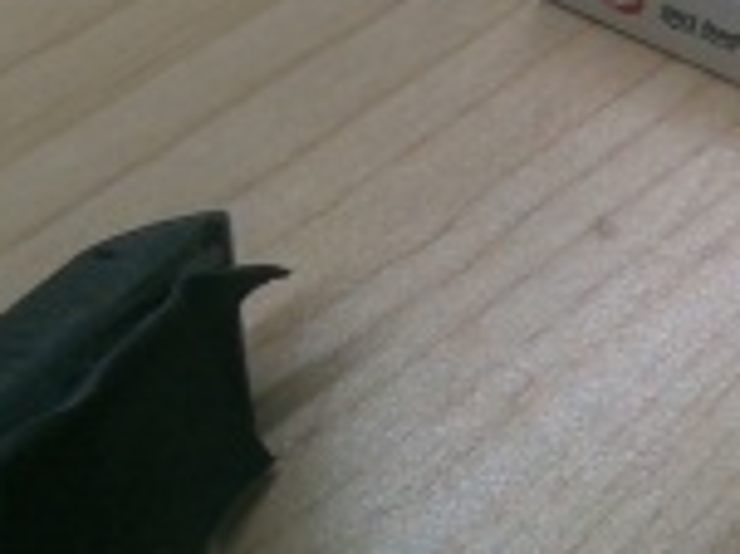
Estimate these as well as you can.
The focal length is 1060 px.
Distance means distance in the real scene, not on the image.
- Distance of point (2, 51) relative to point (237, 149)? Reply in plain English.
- roughly 0.030 m
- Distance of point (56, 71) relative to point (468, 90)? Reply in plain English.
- roughly 0.045 m
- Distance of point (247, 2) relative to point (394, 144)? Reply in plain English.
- roughly 0.026 m
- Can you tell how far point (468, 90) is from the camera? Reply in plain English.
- Around 0.114 m.
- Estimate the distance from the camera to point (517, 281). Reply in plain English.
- 0.104 m.
